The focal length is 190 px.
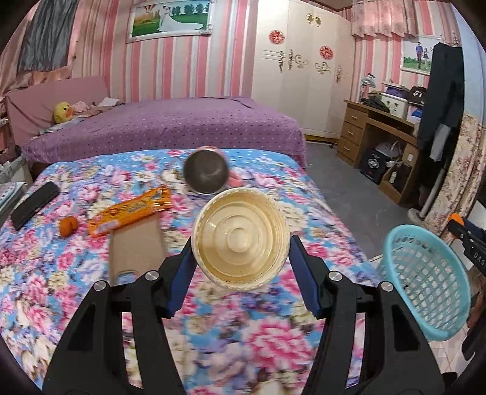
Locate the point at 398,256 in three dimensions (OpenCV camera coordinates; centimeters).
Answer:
(32.9, 13.4, 27.8)

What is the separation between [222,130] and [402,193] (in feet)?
5.19

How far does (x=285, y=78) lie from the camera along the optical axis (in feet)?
6.66

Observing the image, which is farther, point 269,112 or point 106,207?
point 269,112

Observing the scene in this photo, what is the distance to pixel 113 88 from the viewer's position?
207.3 cm

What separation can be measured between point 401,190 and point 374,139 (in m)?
0.73

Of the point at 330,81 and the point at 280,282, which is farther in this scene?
the point at 330,81

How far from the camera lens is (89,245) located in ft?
0.61

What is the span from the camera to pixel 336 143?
2.60 meters

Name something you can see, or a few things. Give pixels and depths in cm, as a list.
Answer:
- cream paper cup (241, 237): 11.0 cm

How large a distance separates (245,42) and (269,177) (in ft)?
9.40

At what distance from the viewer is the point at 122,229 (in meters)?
0.22

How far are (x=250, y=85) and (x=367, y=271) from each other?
95.32 inches

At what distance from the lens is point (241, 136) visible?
96.7 centimetres

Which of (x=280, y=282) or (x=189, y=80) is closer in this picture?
(x=280, y=282)

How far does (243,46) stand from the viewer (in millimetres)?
2194

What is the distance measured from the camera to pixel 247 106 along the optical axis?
4.589 feet

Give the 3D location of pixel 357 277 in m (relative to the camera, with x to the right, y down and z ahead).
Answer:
(0.138, 0.101, 0.179)
